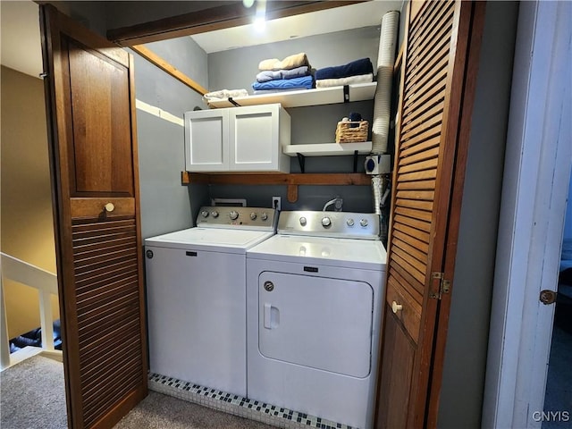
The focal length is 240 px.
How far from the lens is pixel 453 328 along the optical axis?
909 millimetres

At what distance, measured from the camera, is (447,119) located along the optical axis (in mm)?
680

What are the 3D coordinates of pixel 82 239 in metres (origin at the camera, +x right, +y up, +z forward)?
(-0.99, -0.12, 1.18)

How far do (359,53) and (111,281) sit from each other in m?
2.37

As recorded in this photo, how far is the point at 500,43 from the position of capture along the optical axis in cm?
79

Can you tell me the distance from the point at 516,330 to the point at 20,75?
14.5 ft

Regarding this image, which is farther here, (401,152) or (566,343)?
(566,343)

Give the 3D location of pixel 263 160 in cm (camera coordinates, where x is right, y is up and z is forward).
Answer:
(-17, 41, 183)

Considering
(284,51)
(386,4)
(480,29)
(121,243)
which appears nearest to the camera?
(480,29)

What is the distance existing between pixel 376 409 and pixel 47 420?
187cm

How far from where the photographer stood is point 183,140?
1969 millimetres

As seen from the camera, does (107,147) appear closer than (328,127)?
Yes

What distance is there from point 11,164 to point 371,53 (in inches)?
150

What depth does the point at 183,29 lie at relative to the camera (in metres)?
1.20

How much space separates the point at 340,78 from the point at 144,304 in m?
2.07

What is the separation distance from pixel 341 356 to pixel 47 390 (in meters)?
2.00

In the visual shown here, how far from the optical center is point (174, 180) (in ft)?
6.22

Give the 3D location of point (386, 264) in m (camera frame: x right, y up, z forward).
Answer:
(0.50, -0.24, 1.19)

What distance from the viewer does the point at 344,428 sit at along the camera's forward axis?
51.8 inches

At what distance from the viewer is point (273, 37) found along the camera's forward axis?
2049 mm

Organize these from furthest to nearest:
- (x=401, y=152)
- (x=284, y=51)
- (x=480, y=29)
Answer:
(x=284, y=51), (x=401, y=152), (x=480, y=29)

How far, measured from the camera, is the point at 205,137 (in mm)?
1943

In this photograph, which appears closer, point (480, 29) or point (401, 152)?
point (480, 29)
